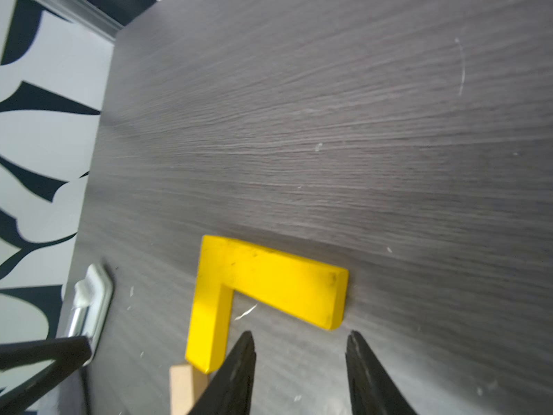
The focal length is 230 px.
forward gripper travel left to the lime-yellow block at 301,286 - 1.5 in.
